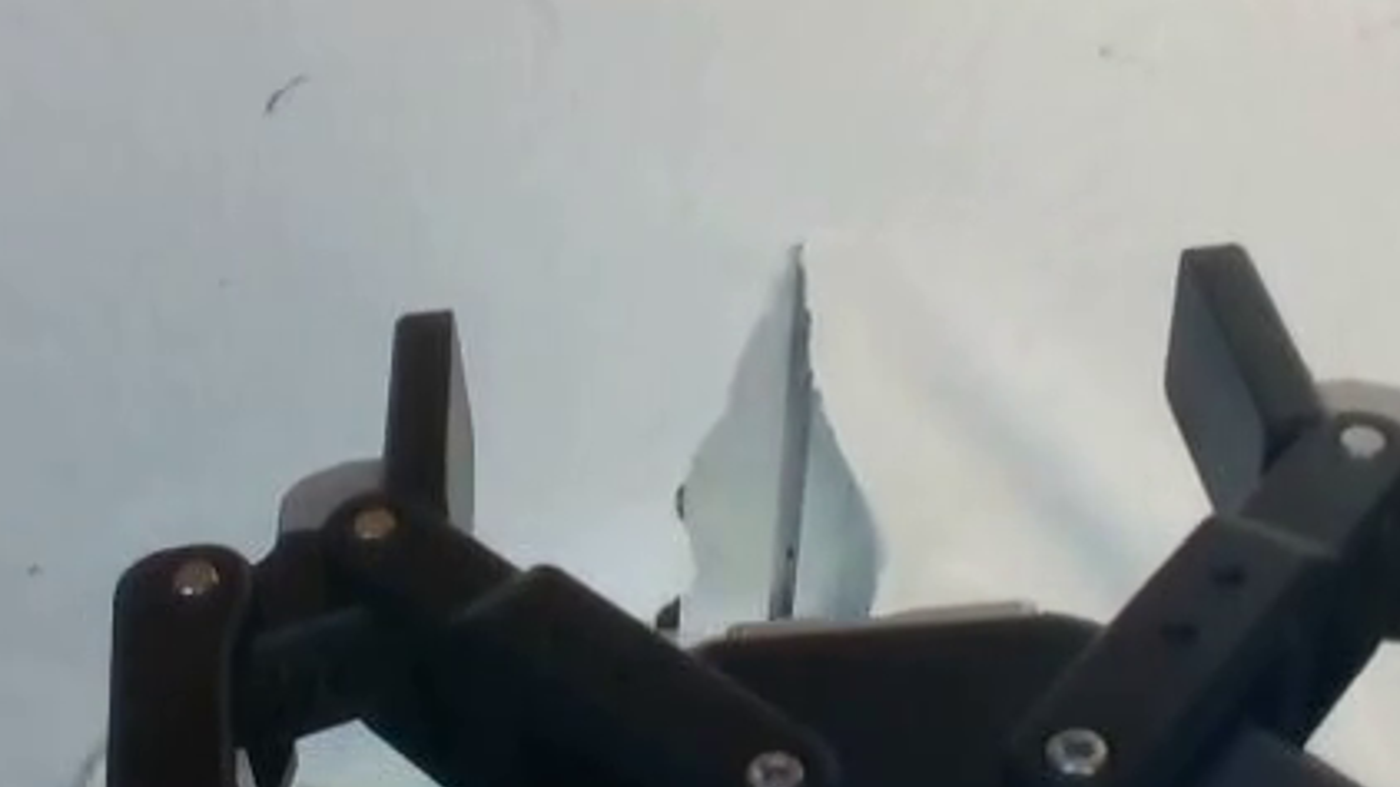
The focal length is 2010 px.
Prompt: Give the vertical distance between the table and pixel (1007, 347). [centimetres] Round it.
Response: 0

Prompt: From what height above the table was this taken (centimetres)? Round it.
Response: 49

